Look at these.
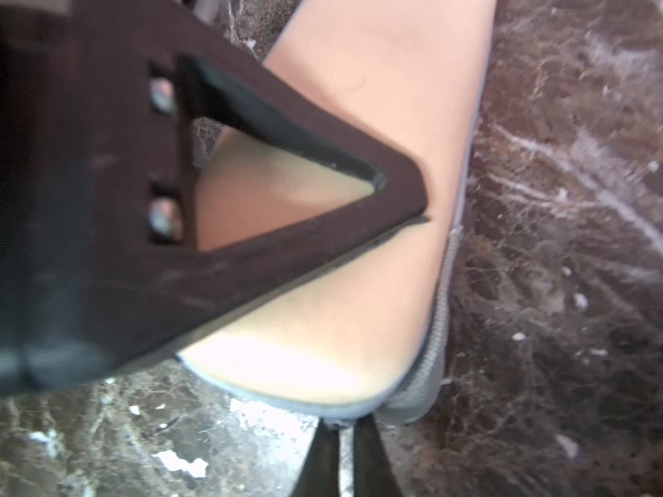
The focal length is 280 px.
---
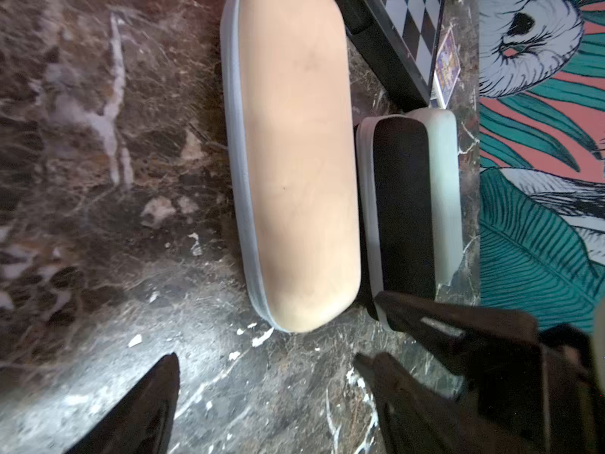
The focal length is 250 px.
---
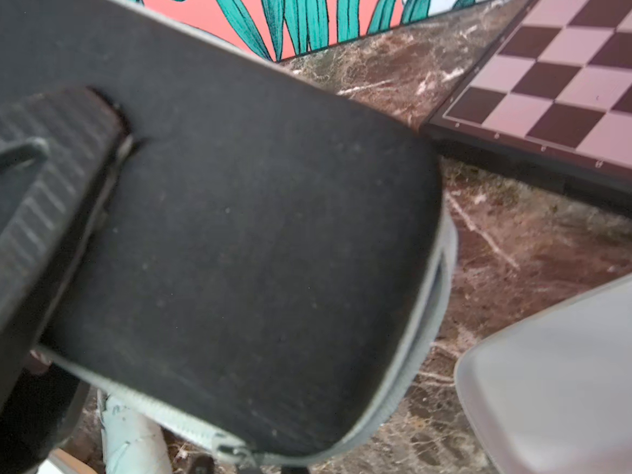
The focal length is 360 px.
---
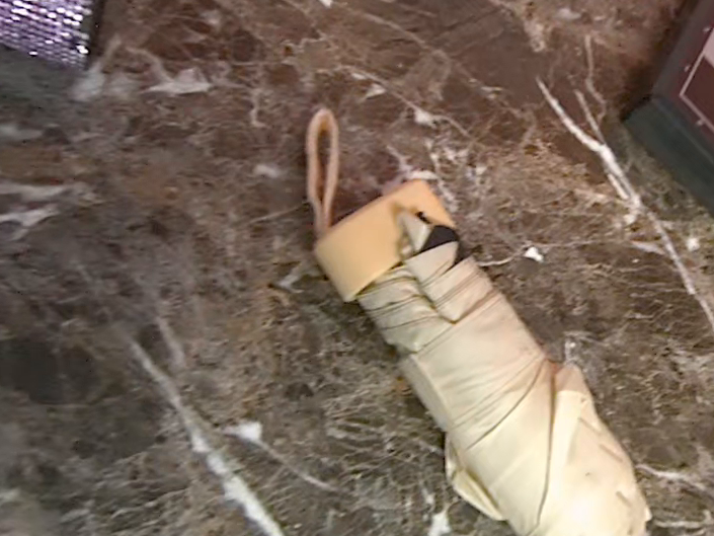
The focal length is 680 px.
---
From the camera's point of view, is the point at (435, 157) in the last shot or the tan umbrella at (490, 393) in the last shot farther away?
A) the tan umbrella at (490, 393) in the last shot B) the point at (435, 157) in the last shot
B)

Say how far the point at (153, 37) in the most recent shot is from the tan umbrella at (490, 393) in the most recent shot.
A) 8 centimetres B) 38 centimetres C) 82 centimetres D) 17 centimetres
D)

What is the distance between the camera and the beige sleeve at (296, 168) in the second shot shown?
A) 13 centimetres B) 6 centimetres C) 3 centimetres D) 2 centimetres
A)

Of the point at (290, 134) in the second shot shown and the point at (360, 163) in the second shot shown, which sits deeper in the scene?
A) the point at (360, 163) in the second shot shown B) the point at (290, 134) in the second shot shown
A)

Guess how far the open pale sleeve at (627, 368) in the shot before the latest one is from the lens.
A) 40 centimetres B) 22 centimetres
B)

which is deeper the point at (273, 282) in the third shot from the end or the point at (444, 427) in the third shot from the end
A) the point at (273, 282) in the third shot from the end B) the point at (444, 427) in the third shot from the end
A)

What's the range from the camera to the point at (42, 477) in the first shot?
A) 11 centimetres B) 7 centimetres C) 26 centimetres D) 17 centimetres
D)

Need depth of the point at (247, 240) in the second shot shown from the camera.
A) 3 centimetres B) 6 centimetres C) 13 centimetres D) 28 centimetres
C)

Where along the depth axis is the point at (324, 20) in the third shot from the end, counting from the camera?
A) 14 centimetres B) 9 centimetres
A)

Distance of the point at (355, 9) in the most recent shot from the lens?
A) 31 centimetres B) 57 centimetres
A)

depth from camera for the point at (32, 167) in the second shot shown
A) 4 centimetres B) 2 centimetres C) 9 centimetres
C)

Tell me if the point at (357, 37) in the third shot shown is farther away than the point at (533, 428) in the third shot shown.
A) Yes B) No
A)

